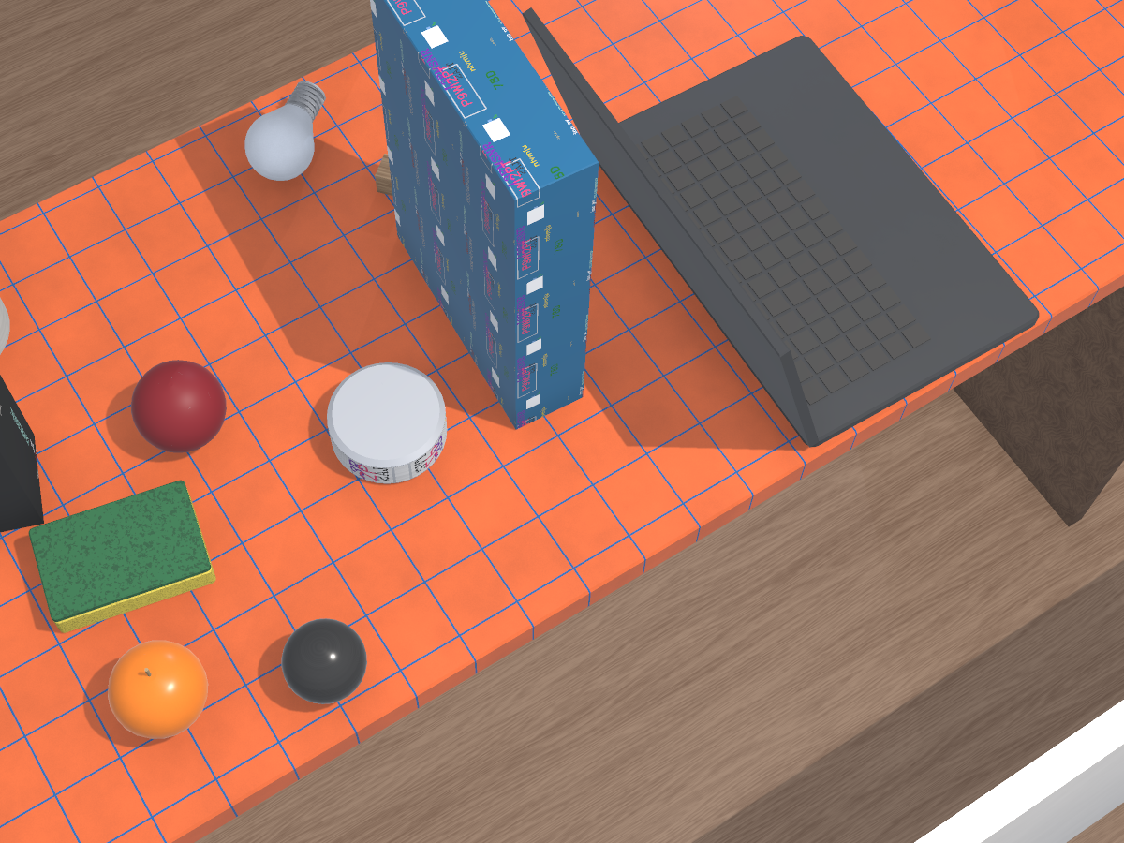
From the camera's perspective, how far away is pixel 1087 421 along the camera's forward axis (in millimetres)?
1878

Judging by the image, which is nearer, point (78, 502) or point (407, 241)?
point (78, 502)

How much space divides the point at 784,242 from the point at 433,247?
0.279 meters

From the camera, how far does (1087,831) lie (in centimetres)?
186.1

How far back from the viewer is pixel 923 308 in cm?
130.1

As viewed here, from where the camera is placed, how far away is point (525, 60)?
3.418 ft

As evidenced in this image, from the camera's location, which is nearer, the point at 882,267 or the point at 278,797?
the point at 882,267

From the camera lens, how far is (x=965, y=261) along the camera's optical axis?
4.335 feet

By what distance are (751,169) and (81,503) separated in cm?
57.2

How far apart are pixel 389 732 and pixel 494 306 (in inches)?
34.06

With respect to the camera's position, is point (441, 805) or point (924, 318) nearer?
point (924, 318)

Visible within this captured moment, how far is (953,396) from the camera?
6.900ft

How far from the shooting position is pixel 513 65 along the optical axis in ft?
3.412

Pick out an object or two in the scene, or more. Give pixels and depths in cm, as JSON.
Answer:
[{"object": "laptop", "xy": [803, 232], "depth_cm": 132.9}, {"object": "ball", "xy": [178, 406], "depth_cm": 119.3}]

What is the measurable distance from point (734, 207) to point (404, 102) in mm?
321

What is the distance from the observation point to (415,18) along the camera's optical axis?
105.5cm

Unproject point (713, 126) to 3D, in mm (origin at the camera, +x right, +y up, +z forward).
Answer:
(121, 236, 1374)

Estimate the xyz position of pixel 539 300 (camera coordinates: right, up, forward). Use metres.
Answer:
(-0.015, 0.079, 1.112)
